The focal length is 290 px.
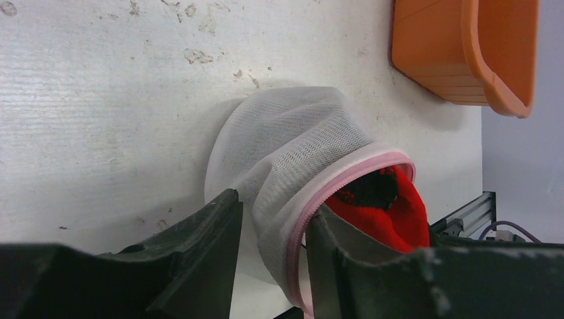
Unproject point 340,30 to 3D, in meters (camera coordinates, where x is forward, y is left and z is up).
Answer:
(0.309, -0.065, 0.144)

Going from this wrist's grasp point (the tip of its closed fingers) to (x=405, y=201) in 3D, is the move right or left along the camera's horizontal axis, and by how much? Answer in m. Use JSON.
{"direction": "right", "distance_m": 0.068}

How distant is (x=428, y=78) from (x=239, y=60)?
264 millimetres

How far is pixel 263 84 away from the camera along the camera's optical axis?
0.247 metres

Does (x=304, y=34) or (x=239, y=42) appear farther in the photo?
(x=304, y=34)

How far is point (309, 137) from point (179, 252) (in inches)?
3.71

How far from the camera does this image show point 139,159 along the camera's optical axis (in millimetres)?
185

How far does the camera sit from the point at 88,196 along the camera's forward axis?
168 mm

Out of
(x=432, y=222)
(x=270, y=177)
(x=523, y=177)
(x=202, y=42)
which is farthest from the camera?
(x=523, y=177)

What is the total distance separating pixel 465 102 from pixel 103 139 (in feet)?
1.561

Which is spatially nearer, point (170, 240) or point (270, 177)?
point (170, 240)

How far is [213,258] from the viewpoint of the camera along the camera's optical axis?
97 millimetres

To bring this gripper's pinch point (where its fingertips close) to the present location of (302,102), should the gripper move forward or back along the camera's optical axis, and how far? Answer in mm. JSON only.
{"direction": "forward", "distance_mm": 30}

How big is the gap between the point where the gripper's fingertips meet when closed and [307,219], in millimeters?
33

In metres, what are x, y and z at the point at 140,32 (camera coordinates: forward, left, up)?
(0.184, 0.090, 0.084)

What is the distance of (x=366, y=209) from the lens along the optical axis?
0.473 ft

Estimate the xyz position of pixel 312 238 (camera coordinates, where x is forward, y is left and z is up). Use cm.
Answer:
(11.3, -1.2, -3.0)

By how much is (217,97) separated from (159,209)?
3.60 inches

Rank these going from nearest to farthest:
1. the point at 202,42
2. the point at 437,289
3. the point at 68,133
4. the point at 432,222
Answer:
the point at 437,289 < the point at 68,133 < the point at 202,42 < the point at 432,222

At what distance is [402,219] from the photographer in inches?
5.70

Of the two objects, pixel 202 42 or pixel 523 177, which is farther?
pixel 523 177

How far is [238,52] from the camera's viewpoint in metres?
0.230

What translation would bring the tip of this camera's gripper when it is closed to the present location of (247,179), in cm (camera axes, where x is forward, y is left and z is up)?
(0.7, 1.3, 0.8)

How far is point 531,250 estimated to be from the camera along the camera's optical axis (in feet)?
0.109

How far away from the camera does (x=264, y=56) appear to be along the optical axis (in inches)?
9.71

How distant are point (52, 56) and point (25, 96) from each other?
26 millimetres

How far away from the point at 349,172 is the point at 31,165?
0.541ft
